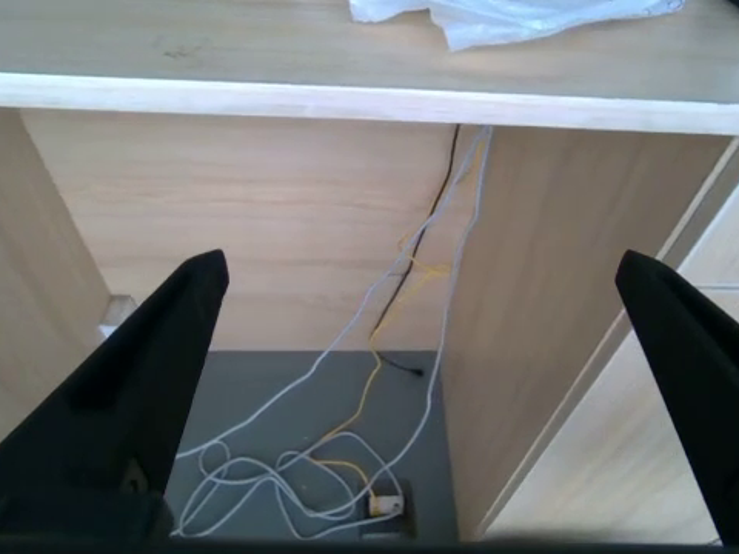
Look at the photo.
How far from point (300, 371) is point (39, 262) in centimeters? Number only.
58.0
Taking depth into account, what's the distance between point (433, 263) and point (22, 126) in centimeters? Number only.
74.7
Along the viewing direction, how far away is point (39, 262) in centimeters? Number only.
88.3
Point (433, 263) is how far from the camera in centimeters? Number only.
105.1
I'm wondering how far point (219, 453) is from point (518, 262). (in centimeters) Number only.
77.6
